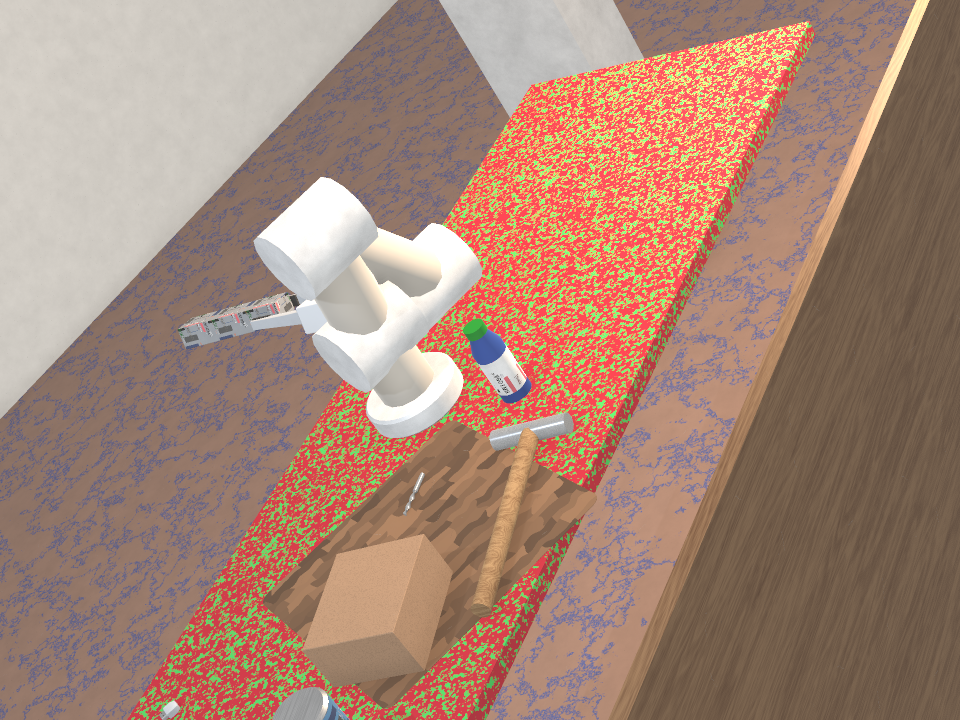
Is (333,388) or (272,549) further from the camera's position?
(333,388)

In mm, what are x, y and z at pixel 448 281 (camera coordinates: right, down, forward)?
(-45, -112, 2334)

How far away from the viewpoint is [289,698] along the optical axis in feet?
5.87

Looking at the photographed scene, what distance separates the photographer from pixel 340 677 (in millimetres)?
1926

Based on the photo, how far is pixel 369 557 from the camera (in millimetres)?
1974

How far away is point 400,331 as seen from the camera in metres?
2.21

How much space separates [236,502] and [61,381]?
128.9 cm

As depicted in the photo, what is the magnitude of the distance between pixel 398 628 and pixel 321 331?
0.50 meters

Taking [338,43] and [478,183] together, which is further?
[338,43]

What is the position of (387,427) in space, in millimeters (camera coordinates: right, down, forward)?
(-128, 94, 2261)

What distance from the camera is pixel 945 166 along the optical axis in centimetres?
213.6

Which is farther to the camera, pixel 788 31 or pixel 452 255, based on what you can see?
pixel 788 31

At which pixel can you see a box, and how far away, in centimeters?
(231, 320), 254.0 centimeters

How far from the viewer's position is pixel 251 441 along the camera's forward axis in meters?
4.18

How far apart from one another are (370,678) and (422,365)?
0.51 meters

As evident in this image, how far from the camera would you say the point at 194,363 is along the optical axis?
4.68 meters

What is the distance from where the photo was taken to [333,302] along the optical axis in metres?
2.14

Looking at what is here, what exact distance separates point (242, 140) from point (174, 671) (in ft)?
12.12
